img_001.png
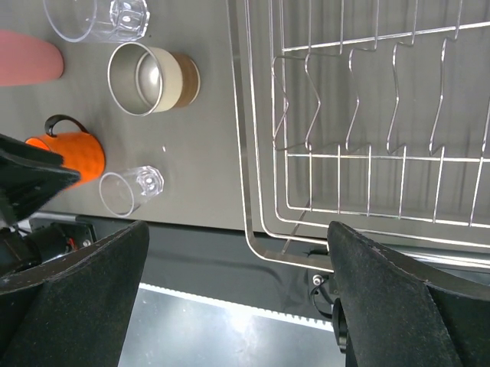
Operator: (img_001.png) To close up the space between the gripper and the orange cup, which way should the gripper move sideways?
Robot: left
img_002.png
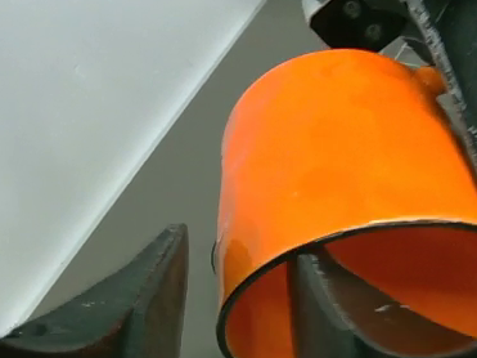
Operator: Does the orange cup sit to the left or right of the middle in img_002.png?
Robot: right
